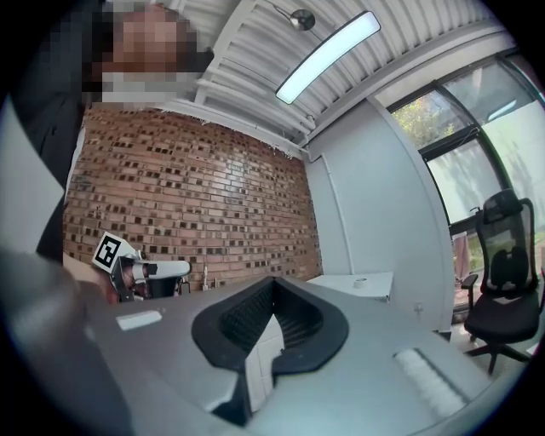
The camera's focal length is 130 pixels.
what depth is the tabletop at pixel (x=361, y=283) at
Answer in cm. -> 75.8 cm
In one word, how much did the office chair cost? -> Unknown
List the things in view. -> Brick wall, ceiling light, windows, office chair, black-and-white marker, table, person
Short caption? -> Gripper's view of a brick-walled room
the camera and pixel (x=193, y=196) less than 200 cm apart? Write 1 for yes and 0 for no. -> 1
